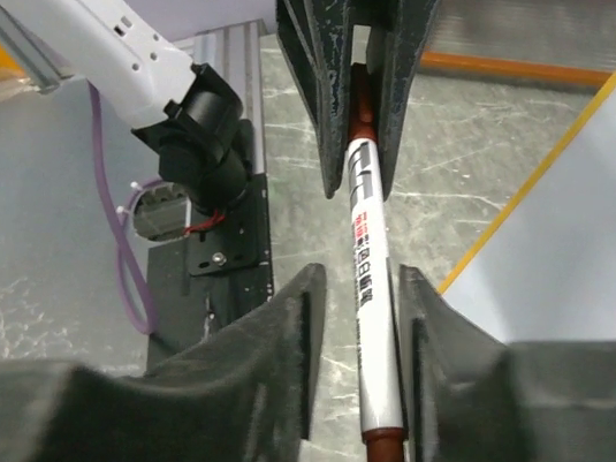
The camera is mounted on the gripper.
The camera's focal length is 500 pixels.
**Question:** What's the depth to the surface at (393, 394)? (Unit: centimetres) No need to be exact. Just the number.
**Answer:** 11

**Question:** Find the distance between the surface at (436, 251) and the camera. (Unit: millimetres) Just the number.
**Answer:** 469

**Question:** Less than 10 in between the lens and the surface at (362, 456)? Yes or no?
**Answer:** no

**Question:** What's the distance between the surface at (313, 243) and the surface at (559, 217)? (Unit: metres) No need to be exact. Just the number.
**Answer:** 0.27

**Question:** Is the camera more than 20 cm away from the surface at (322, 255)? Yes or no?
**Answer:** yes

